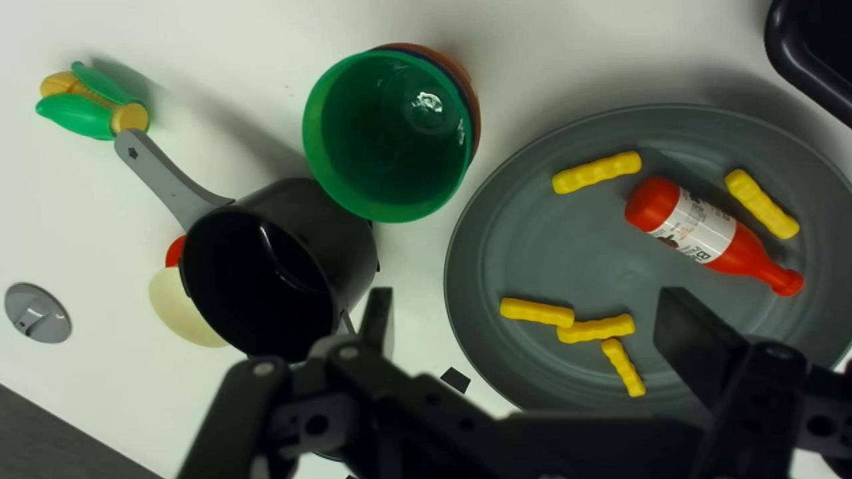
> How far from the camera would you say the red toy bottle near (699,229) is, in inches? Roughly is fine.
11in
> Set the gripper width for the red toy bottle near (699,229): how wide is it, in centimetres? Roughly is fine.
3cm
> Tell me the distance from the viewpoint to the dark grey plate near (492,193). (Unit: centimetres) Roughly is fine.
31cm
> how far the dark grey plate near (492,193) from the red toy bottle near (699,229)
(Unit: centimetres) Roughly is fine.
12cm
